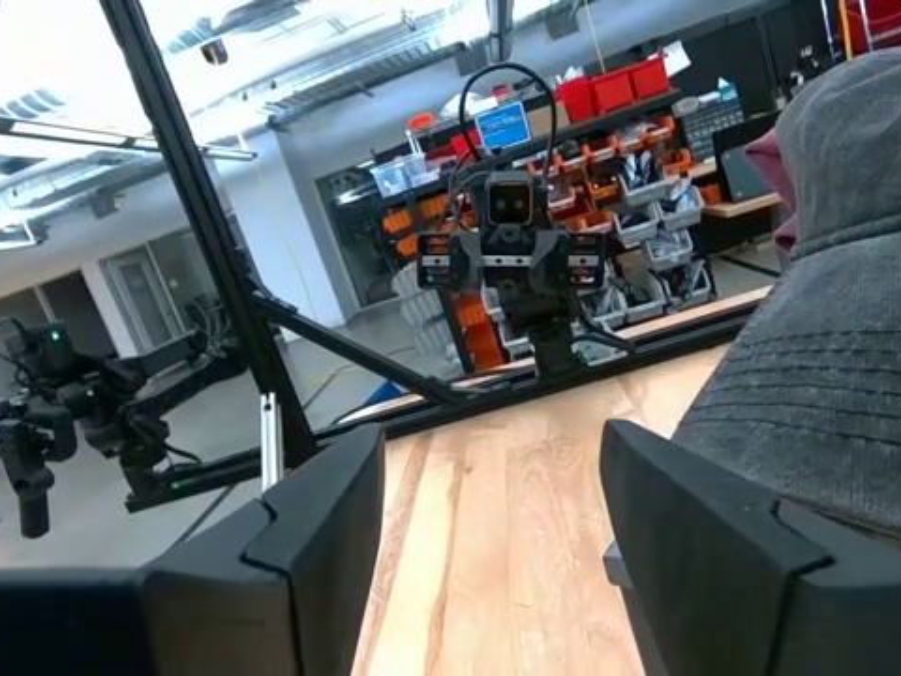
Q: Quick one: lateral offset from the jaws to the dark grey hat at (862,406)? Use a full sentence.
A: The horizontal offset in the image from the tool tip to the dark grey hat at (862,406) is 7.4 cm right.
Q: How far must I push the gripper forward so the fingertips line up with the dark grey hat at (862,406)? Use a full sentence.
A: Looking down the gripper's axis, the fingertips are behind the dark grey hat at (862,406) by 1.1 cm.
